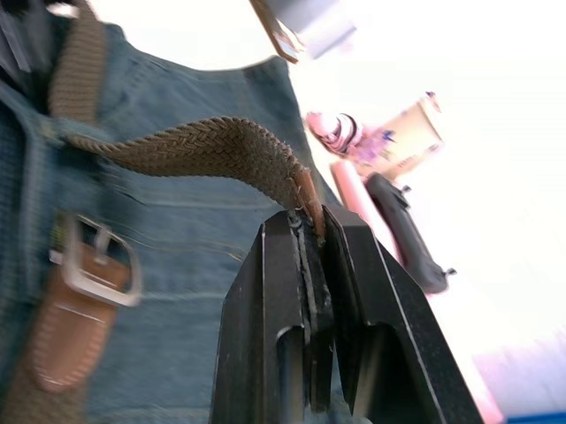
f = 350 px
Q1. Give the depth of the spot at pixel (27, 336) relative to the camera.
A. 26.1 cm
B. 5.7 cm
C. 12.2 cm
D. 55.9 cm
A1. C.

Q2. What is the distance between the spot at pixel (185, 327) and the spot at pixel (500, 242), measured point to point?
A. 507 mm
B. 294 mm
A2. A.

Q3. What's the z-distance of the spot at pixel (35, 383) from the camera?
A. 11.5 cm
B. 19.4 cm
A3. A.

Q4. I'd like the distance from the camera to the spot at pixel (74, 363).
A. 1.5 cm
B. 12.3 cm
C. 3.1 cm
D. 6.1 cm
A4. B.

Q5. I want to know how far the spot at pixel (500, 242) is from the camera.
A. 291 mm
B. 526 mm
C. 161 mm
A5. B.

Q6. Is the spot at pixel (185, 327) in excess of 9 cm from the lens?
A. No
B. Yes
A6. B.

